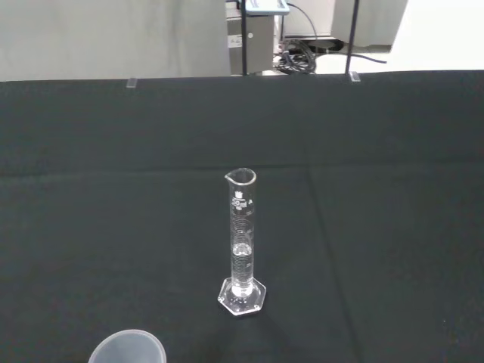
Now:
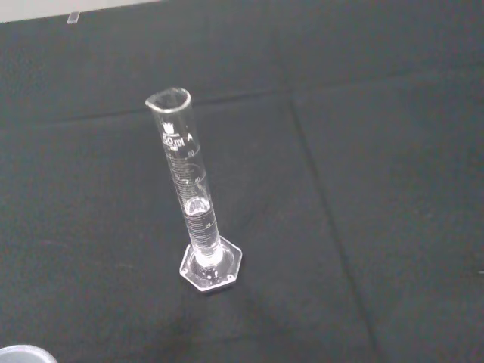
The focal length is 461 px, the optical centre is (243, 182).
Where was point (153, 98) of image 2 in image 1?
[230, 174]
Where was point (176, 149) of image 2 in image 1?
[240, 209]
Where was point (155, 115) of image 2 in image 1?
[230, 185]
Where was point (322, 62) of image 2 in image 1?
[335, 146]
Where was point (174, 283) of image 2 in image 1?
[212, 307]
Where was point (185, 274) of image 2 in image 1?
[222, 301]
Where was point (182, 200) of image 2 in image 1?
[233, 244]
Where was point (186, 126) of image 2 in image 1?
[249, 194]
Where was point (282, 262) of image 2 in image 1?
[296, 300]
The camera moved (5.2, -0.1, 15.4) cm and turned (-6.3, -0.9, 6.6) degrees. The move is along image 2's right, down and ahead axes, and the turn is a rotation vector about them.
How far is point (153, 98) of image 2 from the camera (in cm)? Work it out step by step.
In image 1: (230, 174)
Lens distortion: small
Without the rotation = (230, 174) rotated by (6.3, 0.9, -6.6) degrees = (233, 124)
Parallax in x = 233 - 153 = 80 px
Pixels from centre = 233 - 243 = -10 px
Depth = (focal length * move right - pixels from centre * move ahead) / parallax = (461 * 5.2 - (-10) * 15.4) / 80 = (2397.2 - (-154)) / 80 = 2551.2 / 80 = 31.9 cm
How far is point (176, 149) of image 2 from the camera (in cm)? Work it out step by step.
In image 1: (240, 209)
Lens distortion: small
Without the rotation = (240, 209) rotated by (6.3, 0.9, -6.6) degrees = (247, 158)
Parallax in x = 247 - 176 = 71 px
Pixels from centre = 247 - 243 = 4 px
Depth = (focal length * move right - pixels from centre * move ahead) / parallax = (461 * 5.2 - 4 * 15.4) / 71 = (2397.2 - 61.6) / 71 = 2335.6 / 71 = 32.9 cm
